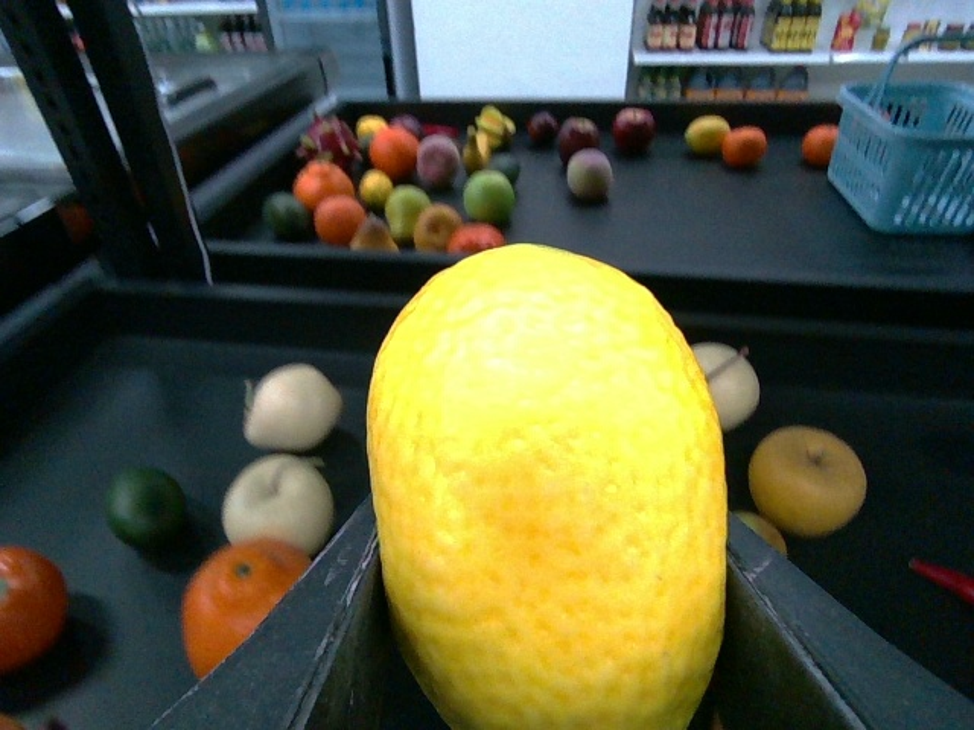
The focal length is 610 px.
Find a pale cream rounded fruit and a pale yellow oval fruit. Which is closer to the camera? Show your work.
Pale cream rounded fruit: at (807, 475), depth ≈ 47.5 cm
Pale yellow oval fruit: at (705, 133), depth ≈ 119.6 cm
Depths: 47.5 < 119.6
Answer: pale cream rounded fruit
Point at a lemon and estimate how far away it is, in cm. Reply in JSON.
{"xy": [545, 449], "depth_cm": 6.8}
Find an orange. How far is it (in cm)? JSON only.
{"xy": [241, 581], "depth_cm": 37.4}
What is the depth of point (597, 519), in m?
0.07
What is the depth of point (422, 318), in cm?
8.0
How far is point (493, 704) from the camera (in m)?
0.07
